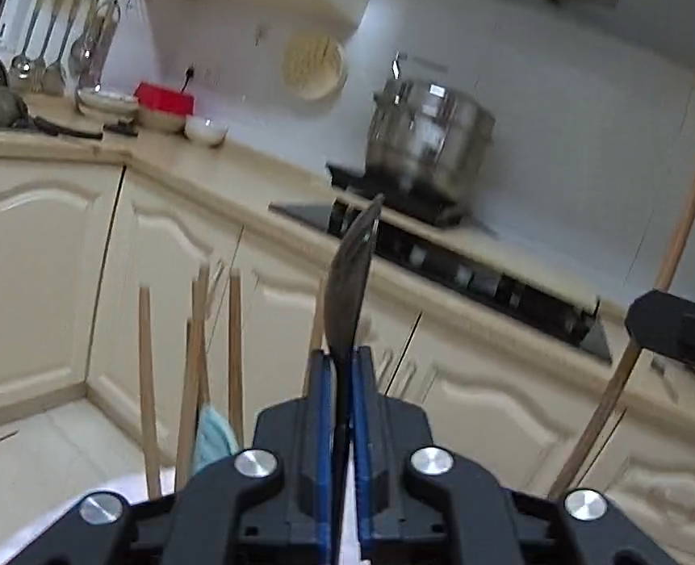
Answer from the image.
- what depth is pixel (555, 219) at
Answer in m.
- The camera is 1.287 metres from pixel (555, 219).
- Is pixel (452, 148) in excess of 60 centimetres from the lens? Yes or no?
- Yes
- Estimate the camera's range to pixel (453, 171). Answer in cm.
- 107.6 centimetres, roughly.
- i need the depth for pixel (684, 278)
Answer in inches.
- Estimated at 45.1 inches.
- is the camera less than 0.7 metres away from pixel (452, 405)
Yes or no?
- No
